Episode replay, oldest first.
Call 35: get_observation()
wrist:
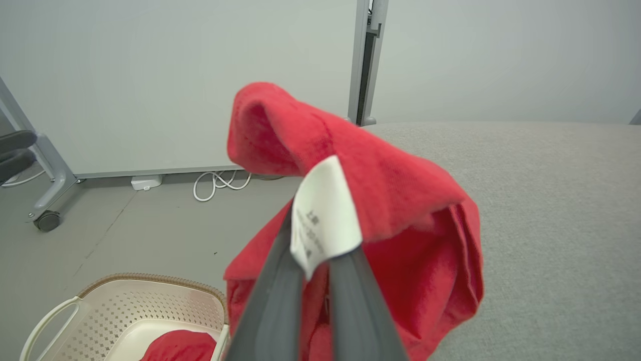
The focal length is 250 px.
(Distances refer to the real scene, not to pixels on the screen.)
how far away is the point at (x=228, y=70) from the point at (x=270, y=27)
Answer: approx. 15.7 centimeters
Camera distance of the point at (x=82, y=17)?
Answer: approx. 53.7 centimeters
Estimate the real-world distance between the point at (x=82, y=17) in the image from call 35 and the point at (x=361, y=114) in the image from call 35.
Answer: approx. 75.8 centimeters
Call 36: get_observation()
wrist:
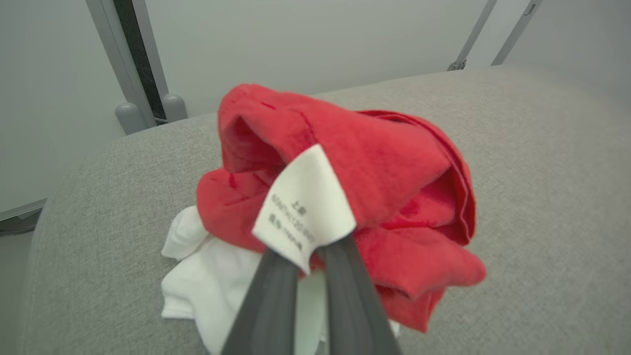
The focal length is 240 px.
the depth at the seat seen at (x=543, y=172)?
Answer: approx. 22.8 centimeters
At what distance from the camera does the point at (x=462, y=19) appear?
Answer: approx. 78.6 centimeters
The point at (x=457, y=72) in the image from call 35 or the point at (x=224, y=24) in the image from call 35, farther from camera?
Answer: the point at (x=457, y=72) in the image from call 35
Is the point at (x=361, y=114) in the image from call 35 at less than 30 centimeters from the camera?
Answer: no
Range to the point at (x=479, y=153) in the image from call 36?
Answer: approx. 23.7 centimeters
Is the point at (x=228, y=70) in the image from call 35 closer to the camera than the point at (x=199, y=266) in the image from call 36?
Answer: no
